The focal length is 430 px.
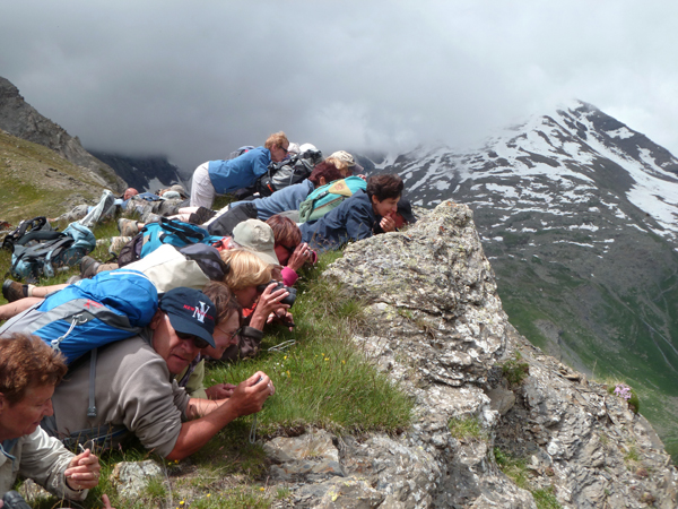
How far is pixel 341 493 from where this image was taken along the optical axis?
12.3 ft

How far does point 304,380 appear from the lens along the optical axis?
5.00 m

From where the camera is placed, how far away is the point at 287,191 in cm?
1009

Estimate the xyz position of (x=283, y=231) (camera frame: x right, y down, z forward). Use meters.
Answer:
(-0.91, -0.38, 7.01)

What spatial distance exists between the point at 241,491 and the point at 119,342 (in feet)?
5.05

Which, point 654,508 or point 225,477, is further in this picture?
point 654,508

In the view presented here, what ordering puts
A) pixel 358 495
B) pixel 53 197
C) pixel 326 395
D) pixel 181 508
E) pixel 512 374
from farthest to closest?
pixel 53 197 → pixel 512 374 → pixel 326 395 → pixel 358 495 → pixel 181 508

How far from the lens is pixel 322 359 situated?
5445 millimetres

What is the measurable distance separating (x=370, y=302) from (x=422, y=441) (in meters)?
2.64

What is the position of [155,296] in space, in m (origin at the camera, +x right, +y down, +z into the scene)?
(-1.50, 0.35, 3.53)

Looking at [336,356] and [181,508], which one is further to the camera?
[336,356]

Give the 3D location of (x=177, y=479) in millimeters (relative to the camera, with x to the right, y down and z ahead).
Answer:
(-1297, 1807, 3482)

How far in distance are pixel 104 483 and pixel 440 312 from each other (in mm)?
5650

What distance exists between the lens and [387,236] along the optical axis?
336 inches

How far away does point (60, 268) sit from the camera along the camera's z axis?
8.36 metres

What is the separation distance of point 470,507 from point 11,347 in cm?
522

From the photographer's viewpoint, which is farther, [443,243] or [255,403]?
[443,243]

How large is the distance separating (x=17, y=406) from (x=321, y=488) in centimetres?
242

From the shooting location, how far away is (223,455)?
390 cm

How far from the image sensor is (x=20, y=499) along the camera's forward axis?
102 inches

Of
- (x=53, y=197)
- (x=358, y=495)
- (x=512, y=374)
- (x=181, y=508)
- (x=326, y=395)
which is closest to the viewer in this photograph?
(x=181, y=508)

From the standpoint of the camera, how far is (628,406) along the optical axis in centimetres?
1262

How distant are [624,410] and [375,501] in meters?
11.7
